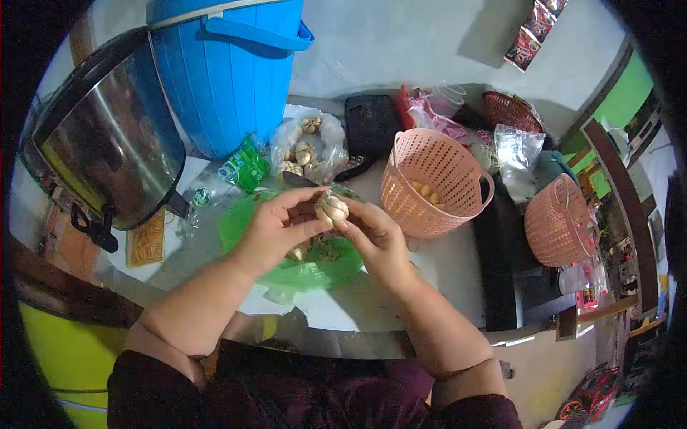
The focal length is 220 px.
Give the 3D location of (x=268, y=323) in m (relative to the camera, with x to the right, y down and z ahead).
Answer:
(-0.119, 0.150, 0.297)

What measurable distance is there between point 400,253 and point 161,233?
395 millimetres

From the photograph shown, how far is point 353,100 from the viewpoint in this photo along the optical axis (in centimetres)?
46.0

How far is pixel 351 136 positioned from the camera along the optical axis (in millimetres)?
453

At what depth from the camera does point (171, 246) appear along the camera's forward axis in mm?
304

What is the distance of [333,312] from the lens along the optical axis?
1.032ft

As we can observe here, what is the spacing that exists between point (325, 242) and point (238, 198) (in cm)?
18.3

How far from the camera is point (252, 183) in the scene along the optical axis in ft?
1.220

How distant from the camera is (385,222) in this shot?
0.269 meters

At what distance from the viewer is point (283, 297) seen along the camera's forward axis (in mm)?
313

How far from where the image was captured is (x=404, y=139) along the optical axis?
36.1 centimetres

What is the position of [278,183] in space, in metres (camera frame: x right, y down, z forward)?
(-0.118, -0.071, 0.364)

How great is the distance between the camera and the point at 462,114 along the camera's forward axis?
410mm

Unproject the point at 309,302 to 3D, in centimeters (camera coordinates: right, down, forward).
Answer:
(-5.5, 11.7, 31.5)

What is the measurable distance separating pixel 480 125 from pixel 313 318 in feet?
1.724
